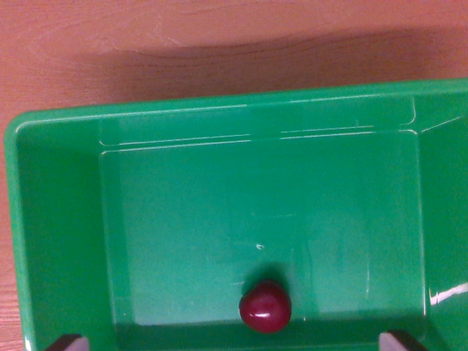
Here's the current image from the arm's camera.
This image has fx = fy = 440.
Which way should I slide the crop box to centre the glossy green plastic bin at (58, 219), left or right?
left
Where, left or right, would the glossy green plastic bin at (58, 219) be in a top-bottom flipped copy of the picture?
left
